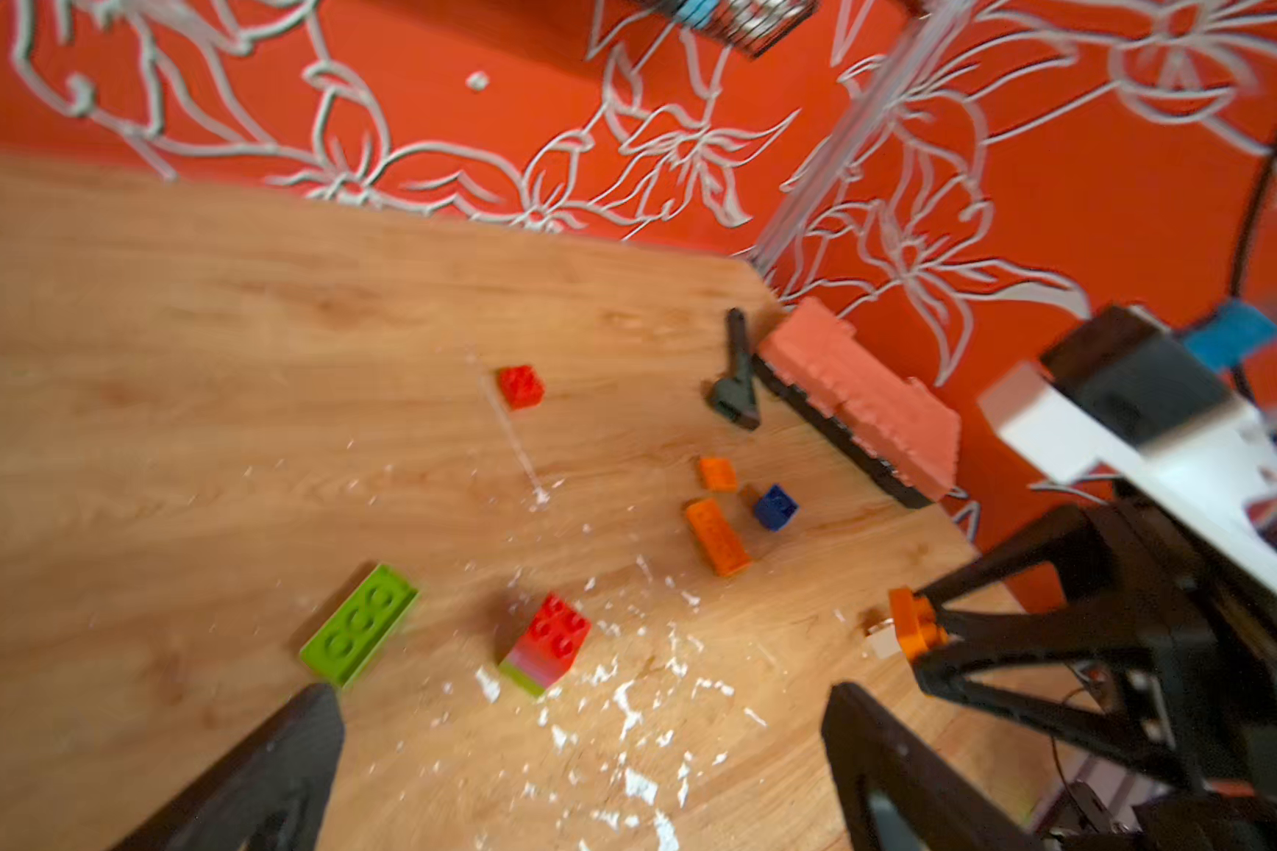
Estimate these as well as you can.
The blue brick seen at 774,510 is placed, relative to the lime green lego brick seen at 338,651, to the right in this shot.
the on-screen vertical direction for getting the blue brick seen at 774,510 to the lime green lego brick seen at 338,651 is down
